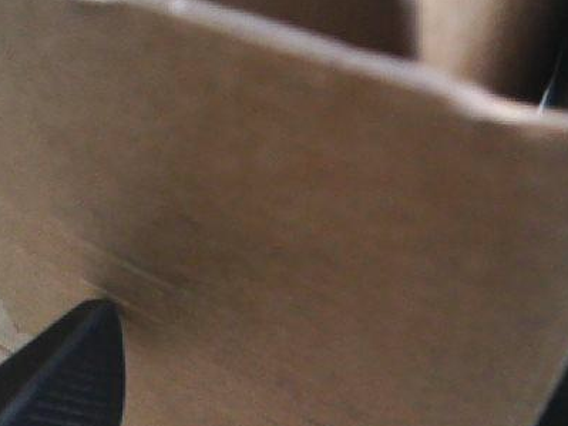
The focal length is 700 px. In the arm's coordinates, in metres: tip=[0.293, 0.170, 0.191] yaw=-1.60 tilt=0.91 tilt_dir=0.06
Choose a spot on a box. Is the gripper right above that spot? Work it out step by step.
Box: pixel (370, 352)
Going straight down, the gripper lands at: (317, 348)
Gap right in the picture ≈ 0.010 m
Gap up in the picture ≈ -0.009 m
Picture right, in the arm's axes = (cos(yaw), sin(yaw)) = (cos(-1.60), sin(-1.60)) = (-0.029, -1.000)
Picture up, in the arm's axes = (-sin(yaw), cos(yaw)) = (1.000, -0.029)
Move = gap right × picture right + gap up × picture up = 0.010 × (-0.029, -1.000) + (-0.009) × (1.000, -0.029) = (-0.009, -0.010) m
New position = tip + move = (0.293, 0.170) + (-0.009, -0.010) = (0.284, 0.160) m
Distance to move = √((-0.009)² + (-0.010)²) = 0.013 m
Lined up (within 0.02 m)? 0.013 < 0.02, so yes
